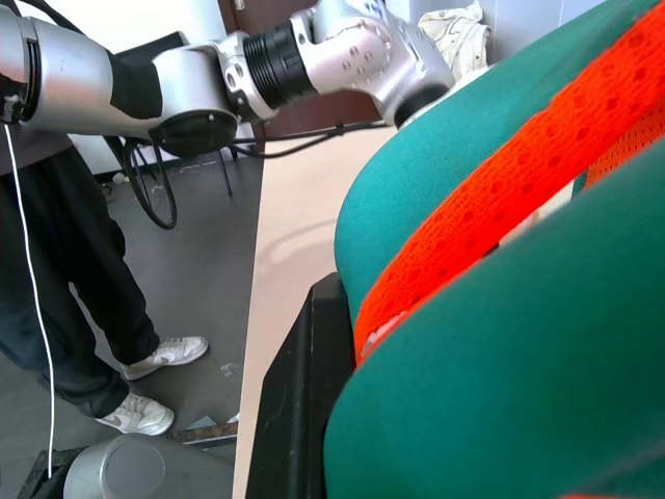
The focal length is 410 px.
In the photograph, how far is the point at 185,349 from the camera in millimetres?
1144

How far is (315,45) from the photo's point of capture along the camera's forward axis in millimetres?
289

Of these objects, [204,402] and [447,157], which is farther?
[204,402]

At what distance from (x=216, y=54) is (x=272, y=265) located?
185mm

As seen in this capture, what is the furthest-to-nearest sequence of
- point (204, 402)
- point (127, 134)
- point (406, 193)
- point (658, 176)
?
1. point (204, 402)
2. point (127, 134)
3. point (406, 193)
4. point (658, 176)

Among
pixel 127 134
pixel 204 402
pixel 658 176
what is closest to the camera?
pixel 658 176

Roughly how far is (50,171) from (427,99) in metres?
0.805

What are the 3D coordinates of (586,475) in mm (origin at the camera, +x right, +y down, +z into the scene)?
(32, 28, 49)

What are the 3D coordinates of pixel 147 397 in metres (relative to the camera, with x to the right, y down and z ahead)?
(-0.473, 0.392, 1.074)

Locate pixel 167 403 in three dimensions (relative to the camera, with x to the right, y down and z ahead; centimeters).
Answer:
(-41.3, 40.3, 106.0)

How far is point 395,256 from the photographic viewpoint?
0.210 feet

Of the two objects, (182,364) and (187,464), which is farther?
(182,364)

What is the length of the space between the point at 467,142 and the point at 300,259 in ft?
1.076

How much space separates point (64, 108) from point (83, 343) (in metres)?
0.779

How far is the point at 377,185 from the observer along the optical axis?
0.073m

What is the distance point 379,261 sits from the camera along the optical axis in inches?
2.70

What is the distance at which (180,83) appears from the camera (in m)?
0.290

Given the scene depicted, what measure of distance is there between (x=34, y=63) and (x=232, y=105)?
0.123 metres

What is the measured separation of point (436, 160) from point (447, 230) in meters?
0.012

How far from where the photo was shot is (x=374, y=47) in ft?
0.941

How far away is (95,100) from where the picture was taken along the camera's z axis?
0.864 ft

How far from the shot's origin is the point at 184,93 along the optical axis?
0.289m

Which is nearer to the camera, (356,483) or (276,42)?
(356,483)
